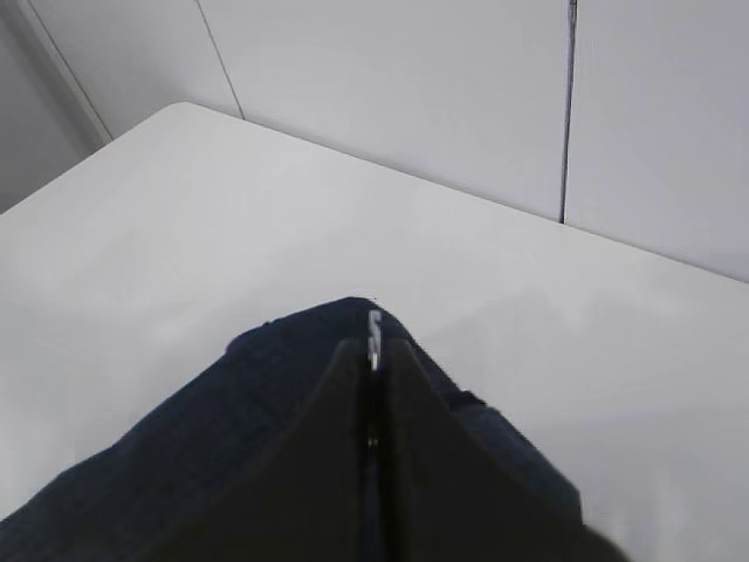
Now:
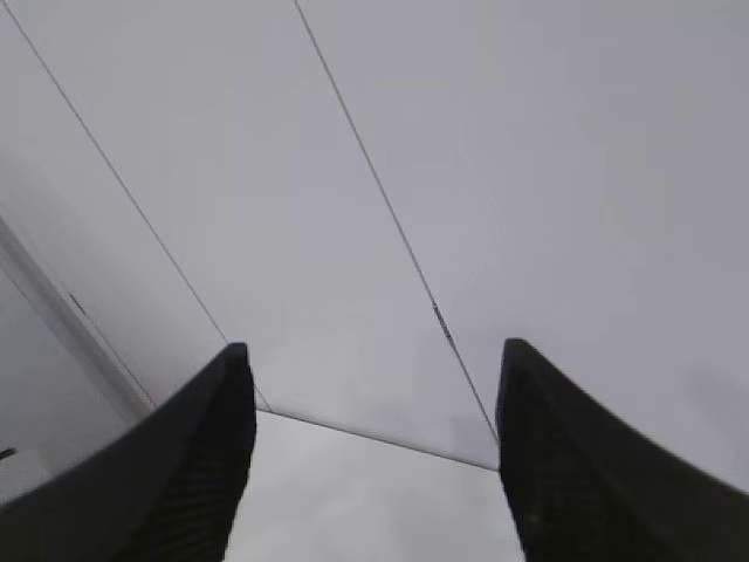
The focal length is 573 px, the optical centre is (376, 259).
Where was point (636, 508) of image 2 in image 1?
on the gripper
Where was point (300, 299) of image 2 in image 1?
out of view
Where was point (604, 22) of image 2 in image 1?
out of view
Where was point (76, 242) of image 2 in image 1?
out of view
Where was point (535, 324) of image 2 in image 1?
out of view
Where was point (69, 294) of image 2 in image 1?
out of view
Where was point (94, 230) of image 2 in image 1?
out of view
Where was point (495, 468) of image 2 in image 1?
[525, 213]
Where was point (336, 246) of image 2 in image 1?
out of view
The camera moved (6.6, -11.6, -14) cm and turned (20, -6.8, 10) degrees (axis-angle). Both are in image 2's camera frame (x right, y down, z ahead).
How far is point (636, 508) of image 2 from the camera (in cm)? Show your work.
Match in image 1: it moves with the camera, so can't triangulate
Estimated depth ≈ 6.5 cm
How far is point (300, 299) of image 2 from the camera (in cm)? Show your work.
Match in image 1: out of view, so can't triangulate
Estimated depth ≈ 62.6 cm
